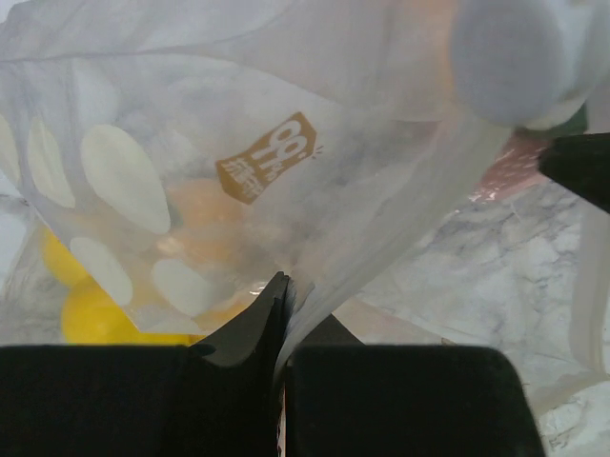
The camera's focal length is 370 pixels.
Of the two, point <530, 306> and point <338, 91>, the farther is point <530, 306>.
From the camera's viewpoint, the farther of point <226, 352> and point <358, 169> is point <358, 169>.
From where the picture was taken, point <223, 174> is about 30 centimeters away.
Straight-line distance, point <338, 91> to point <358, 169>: 6 centimeters.
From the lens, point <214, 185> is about 30 centimeters away.
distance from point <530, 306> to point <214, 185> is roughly 30 centimeters
